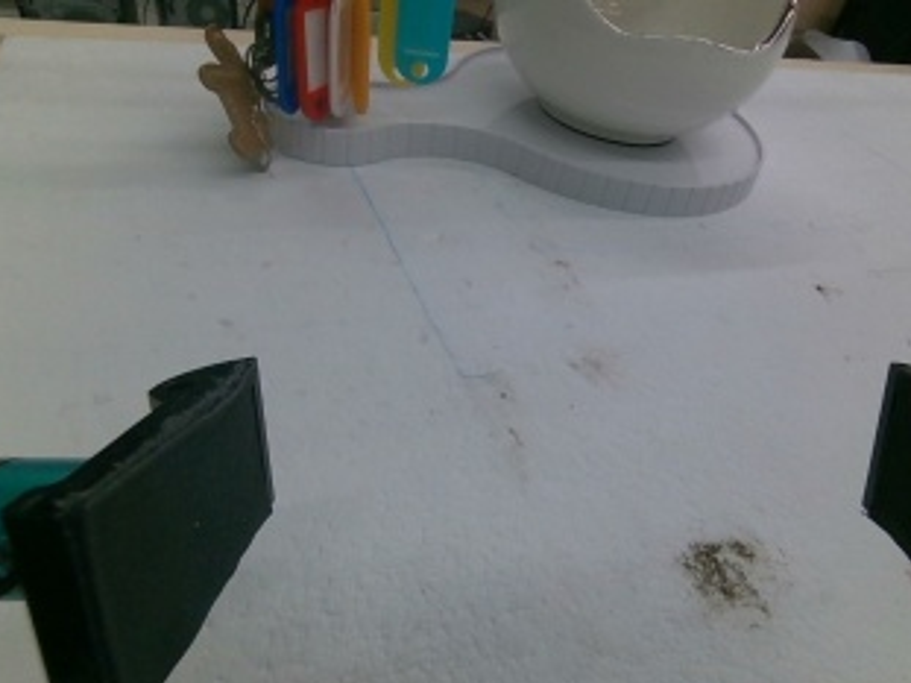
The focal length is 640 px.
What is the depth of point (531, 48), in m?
0.28
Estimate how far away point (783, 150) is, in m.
0.38
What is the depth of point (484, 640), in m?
0.14
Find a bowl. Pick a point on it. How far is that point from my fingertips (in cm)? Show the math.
Where the fingertips would meet: at (558, 393), depth ≈ 11.4 cm
Bowl: at (640, 68), depth ≈ 25.6 cm
Ahead = object depth - fingertip depth = 25.6 - 11.4 = 14.2 cm
Right of the fingertips ≈ 4.5 cm
Down from the fingertips ≈ -12.2 cm
Total distance = √(ahead² + right² + down²) = √(14.2² + 4.5² + (-12.2)²) = 19.3 cm
